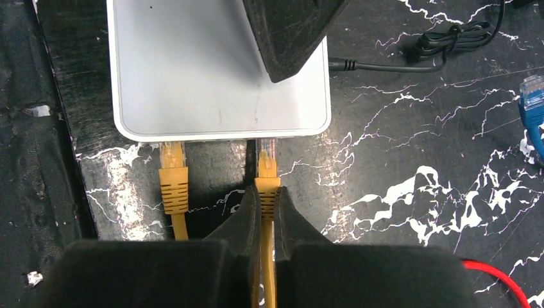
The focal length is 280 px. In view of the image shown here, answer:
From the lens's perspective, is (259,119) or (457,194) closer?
(259,119)

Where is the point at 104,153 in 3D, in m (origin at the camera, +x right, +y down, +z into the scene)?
(-0.082, -0.002, 0.134)

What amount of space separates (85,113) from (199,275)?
5.24 inches

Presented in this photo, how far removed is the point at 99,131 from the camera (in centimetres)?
13.4

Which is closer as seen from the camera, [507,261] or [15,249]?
[15,249]

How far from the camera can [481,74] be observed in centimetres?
21.5

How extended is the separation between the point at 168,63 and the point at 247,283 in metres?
0.103

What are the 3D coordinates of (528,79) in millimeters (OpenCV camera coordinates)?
(162, -49, 174)

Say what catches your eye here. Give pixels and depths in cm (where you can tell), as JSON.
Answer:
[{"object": "blue cable", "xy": [532, 109]}, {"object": "black power cord", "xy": [385, 67]}, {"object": "switch box", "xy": [192, 77], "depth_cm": 12.5}, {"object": "plug", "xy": [265, 168], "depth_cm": 14.5}, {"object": "switch port", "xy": [266, 138], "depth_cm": 14.5}]

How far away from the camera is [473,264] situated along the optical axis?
0.672 ft

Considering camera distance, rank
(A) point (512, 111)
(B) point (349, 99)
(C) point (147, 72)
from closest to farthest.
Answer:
(C) point (147, 72) < (B) point (349, 99) < (A) point (512, 111)

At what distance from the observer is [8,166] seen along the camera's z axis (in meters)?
0.125

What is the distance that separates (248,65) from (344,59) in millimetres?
73

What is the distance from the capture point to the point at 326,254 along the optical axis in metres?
0.033

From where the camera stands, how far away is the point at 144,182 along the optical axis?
0.140 meters

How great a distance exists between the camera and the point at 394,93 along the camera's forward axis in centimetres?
18.8

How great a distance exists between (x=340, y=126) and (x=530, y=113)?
133mm

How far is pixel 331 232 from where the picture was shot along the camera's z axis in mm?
172
